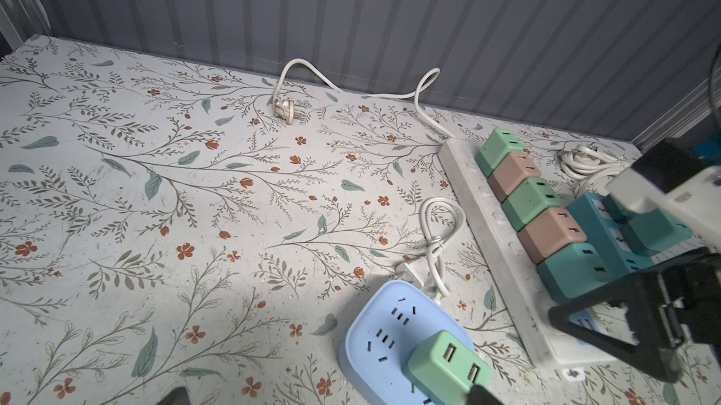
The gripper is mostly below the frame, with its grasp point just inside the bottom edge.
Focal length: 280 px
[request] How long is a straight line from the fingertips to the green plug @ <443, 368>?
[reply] about 4.6 in
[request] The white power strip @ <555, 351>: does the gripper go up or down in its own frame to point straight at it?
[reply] down
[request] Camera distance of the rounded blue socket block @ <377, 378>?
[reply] about 8.3 in
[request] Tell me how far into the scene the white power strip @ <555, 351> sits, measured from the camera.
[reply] about 9.8 in
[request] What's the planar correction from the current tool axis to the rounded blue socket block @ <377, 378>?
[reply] 1.6 in to the right, then 3.7 in down
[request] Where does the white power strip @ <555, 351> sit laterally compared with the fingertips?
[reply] 8.2 in to the right
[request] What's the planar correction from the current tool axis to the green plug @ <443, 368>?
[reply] 3.0 in to the right, then 2.3 in down
